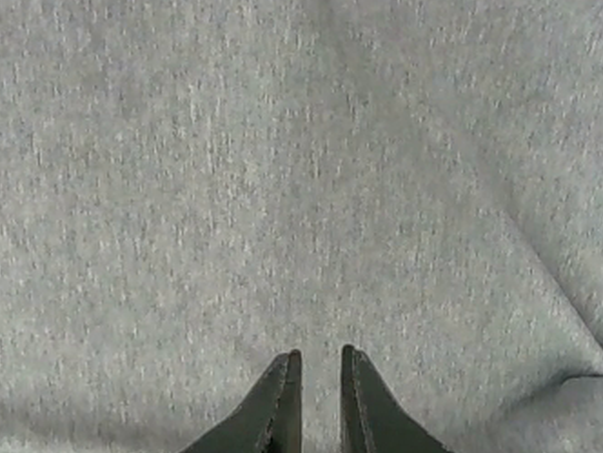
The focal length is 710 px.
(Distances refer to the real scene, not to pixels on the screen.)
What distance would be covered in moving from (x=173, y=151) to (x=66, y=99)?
1.61 inches

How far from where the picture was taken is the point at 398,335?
0.296 meters

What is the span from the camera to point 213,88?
0.854 feet

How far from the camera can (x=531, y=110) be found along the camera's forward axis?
27.2cm

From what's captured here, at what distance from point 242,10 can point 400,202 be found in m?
0.092

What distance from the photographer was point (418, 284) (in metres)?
0.290

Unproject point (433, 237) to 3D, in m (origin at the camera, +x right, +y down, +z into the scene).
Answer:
(0.053, 0.005, 0.284)

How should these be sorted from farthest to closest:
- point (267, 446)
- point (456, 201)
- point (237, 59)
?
point (456, 201), point (237, 59), point (267, 446)

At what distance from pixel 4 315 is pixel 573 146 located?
23.2 cm

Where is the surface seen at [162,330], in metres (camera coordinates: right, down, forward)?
(-0.056, 0.042, 0.286)

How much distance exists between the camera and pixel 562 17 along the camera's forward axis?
0.263 metres

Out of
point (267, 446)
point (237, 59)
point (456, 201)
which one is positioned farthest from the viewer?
point (456, 201)

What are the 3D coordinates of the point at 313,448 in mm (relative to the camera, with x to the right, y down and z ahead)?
(5, 98, 308)

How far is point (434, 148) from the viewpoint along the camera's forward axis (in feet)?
0.897

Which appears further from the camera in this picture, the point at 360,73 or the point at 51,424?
the point at 51,424

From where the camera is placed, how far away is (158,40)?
0.832 ft

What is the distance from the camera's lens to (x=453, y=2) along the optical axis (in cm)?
25.9

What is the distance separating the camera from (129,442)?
30.0 centimetres

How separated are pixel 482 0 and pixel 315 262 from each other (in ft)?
0.377

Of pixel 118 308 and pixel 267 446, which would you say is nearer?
pixel 267 446

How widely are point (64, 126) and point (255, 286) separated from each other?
9.2cm

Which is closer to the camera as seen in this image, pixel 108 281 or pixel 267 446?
pixel 267 446

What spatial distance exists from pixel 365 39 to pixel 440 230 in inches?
3.12
